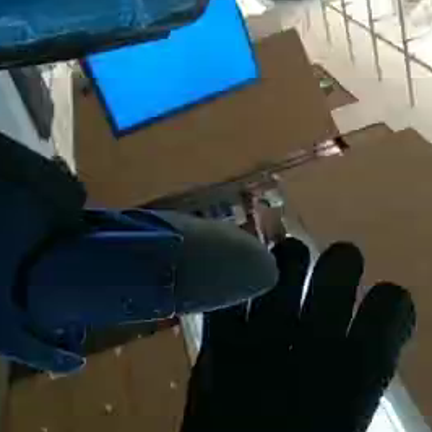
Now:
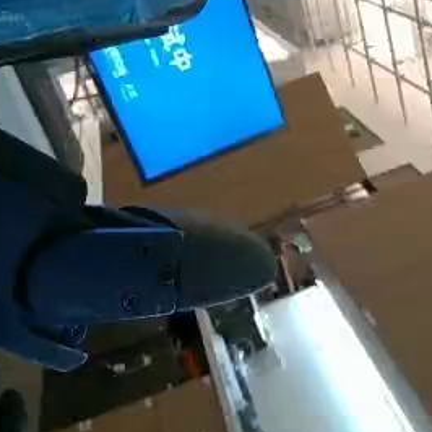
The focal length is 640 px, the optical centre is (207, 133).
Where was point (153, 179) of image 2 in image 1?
[125, 130]
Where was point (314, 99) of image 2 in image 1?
[289, 55]
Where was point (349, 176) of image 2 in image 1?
[323, 133]
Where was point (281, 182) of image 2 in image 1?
[255, 137]
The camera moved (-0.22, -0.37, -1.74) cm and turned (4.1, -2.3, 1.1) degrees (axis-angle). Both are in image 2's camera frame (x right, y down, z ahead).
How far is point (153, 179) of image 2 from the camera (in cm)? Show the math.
In image 1: (125, 130)
Lens distortion: small
Corrected for the turn = (125, 130) rotated by (-4.1, 2.3, -1.1) degrees = (151, 177)
Disparity in x = 151 - 153 = -2 px, too small to triangulate
Estimated depth ~ 136.1 cm
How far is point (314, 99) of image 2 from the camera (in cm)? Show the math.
In image 1: (289, 55)
Lens distortion: small
Corrected for the turn = (289, 55) rotated by (-4.1, 2.3, -1.1) degrees = (314, 99)
Disparity in x = 314 - 314 = 0 px, too small to triangulate
Estimated depth ~ 409.3 cm
